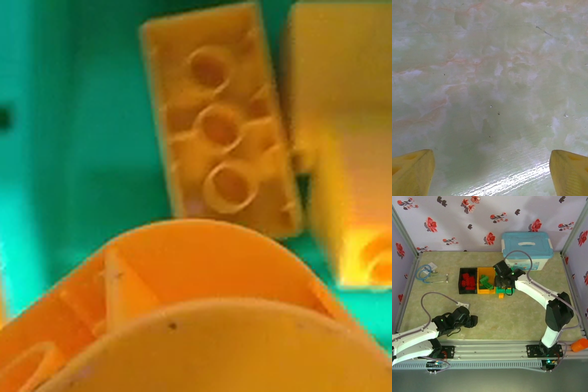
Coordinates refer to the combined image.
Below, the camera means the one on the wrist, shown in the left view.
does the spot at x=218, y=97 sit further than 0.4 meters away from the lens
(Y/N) N
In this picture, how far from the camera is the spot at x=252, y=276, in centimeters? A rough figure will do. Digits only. 8
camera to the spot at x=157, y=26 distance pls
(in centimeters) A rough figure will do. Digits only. 21
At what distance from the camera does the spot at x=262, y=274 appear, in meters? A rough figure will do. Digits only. 0.08
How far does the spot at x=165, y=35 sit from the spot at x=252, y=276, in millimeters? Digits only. 145
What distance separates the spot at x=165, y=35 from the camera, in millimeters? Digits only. 213
